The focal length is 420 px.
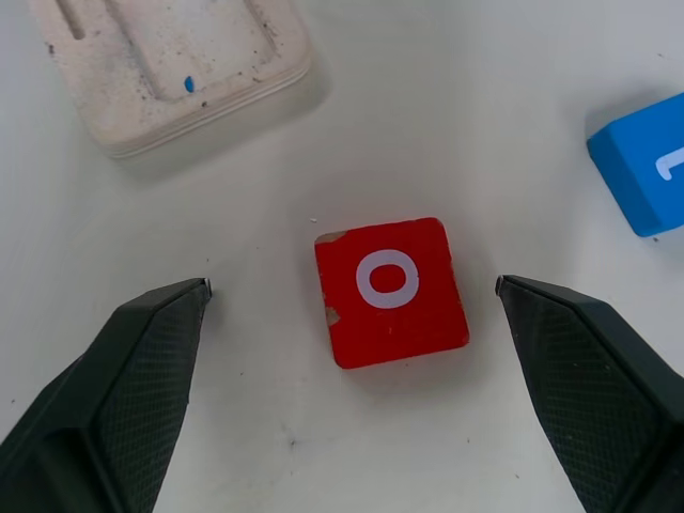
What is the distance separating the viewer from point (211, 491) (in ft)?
0.32

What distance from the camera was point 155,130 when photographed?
0.10 m

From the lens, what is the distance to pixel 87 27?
4.21 inches

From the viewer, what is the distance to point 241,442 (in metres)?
0.10

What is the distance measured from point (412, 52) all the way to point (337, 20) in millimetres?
23

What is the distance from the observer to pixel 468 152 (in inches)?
4.54

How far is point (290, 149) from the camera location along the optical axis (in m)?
0.12

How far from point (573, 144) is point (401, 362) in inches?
3.08

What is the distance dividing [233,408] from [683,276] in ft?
0.40

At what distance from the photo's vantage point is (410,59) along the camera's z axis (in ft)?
0.39

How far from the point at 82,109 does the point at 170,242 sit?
0.126 ft

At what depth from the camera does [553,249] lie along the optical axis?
0.365ft

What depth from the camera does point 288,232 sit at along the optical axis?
0.367 ft

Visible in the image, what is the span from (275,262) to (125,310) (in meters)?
0.04

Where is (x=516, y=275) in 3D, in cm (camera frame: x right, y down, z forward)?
(4.7, 0.5, 10.9)

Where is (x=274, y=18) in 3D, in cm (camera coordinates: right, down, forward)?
(-1.6, -6.3, 11.1)

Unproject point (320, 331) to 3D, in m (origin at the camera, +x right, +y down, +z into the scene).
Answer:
(-0.004, 0.019, 0.106)

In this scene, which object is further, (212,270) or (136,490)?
(212,270)

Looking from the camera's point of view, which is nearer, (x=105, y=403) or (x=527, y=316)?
(x=105, y=403)

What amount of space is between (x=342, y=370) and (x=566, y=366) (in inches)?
1.96
